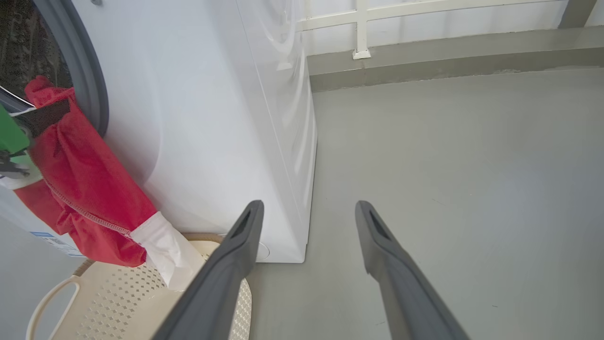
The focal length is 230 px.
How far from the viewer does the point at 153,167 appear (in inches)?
10.55

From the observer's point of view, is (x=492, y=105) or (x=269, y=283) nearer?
(x=269, y=283)

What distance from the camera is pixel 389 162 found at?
0.558 meters

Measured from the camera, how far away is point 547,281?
31.8 centimetres

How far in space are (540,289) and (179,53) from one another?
1.718 ft

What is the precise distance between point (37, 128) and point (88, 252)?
156 millimetres

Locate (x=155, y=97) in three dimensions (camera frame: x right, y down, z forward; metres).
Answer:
(-0.129, -0.067, 0.207)

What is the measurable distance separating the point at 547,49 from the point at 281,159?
98.1cm

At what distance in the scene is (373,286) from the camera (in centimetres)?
36.5

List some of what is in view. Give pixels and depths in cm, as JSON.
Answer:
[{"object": "washing machine", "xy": [212, 118], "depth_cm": 20.9}]

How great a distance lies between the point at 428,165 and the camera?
0.526 m

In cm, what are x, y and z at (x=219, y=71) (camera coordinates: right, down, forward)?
(-6.1, -7.7, 17.8)

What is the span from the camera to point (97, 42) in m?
0.189

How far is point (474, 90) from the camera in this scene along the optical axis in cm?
70.4

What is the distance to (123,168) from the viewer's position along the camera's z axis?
253 mm

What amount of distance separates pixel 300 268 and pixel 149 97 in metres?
0.343

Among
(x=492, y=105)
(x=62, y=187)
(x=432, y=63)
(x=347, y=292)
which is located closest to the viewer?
(x=62, y=187)
